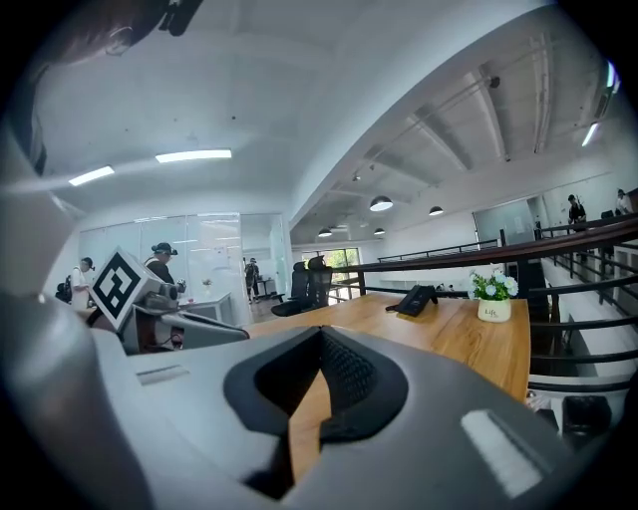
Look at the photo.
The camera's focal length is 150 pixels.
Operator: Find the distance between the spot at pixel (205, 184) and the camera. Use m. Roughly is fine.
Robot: 2.7
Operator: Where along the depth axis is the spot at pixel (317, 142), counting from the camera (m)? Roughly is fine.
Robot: 2.0
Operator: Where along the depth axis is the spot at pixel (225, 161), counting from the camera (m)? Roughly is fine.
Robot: 2.5
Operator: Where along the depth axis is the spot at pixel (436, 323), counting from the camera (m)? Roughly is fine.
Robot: 0.5
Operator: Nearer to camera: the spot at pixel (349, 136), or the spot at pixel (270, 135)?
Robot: spot at pixel (349, 136)
